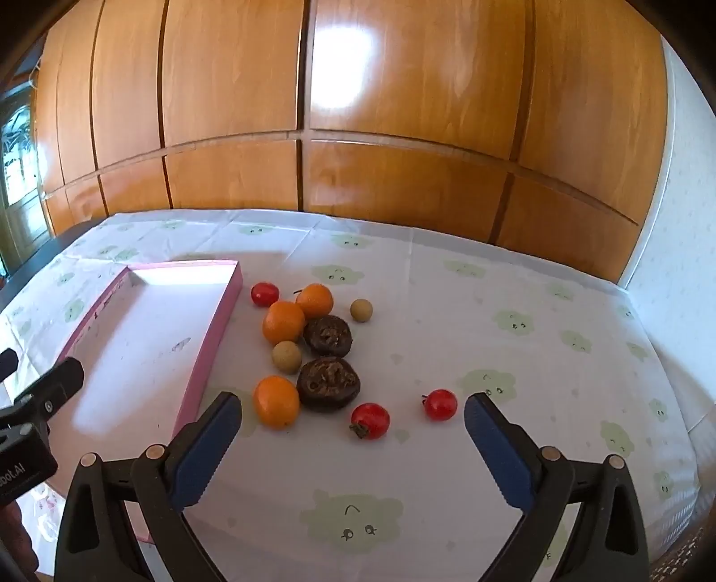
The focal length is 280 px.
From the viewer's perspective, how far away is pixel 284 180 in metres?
0.486

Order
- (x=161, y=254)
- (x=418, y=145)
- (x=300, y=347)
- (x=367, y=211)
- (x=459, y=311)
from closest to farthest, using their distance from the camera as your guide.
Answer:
(x=300, y=347), (x=459, y=311), (x=161, y=254), (x=418, y=145), (x=367, y=211)

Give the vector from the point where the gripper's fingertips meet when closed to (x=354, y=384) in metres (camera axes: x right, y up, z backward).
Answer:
(0.000, -0.019, -0.079)

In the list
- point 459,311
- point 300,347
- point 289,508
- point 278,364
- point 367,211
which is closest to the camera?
point 289,508

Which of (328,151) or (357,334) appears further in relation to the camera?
(328,151)

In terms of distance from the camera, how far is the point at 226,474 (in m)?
0.155

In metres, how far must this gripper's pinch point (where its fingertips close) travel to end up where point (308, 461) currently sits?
0.087

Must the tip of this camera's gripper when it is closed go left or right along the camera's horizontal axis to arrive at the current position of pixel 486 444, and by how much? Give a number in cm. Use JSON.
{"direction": "right", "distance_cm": 4.6}

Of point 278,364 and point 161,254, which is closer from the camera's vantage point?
point 278,364

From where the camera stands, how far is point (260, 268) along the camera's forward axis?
1.143 ft

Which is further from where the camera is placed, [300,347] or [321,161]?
[321,161]

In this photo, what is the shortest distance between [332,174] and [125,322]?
1.368 feet

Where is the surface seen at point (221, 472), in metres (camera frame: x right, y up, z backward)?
(-0.093, -0.113, -0.155)

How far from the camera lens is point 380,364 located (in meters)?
0.246

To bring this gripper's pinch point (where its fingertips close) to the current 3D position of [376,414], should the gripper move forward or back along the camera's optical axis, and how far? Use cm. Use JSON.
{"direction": "forward", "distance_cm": 5.4}

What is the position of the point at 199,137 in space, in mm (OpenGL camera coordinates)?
(-331, 378, -437)

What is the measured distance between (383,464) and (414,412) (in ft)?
0.175

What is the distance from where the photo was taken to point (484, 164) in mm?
388

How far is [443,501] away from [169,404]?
0.226 meters

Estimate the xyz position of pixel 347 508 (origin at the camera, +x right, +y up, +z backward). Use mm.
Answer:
(-3, -128, -147)

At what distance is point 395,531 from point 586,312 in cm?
43.7

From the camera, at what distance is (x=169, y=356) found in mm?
220

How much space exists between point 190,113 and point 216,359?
0.550m

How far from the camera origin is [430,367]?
0.812 ft

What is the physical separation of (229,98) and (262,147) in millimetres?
137

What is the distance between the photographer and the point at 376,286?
33.7 centimetres

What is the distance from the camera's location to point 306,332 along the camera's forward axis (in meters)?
0.245
